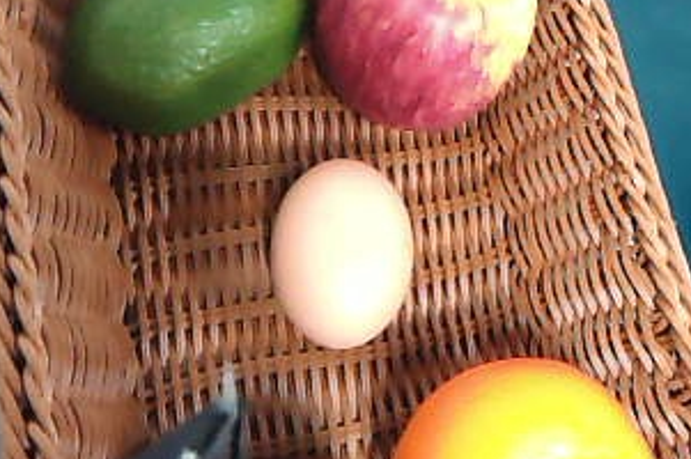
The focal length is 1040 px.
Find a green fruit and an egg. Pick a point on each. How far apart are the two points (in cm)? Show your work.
Green fruit: at (191, 26), depth ≈ 30.6 cm
Egg: at (340, 232), depth ≈ 31.1 cm
Difference across the image ≈ 7.4 cm
Depth difference = 31.1 - 30.6 = 0.5 cm
Straight-line distance = √(difference across the image² + depth difference²) = √(7.4² + 0.5²) = 7.4 cm
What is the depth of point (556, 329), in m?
0.354
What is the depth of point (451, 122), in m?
0.346
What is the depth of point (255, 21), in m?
0.317
